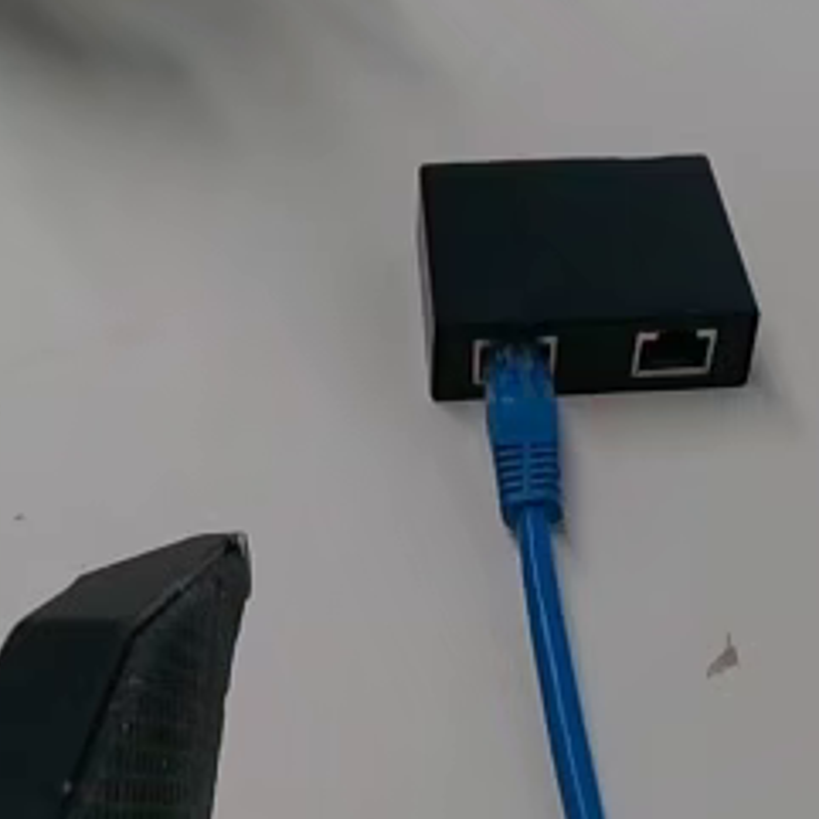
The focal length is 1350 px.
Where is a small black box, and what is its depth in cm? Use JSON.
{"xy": [593, 256], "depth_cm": 23.4}
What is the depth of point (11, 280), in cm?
25.8
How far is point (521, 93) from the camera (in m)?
0.301
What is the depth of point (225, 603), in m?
0.100
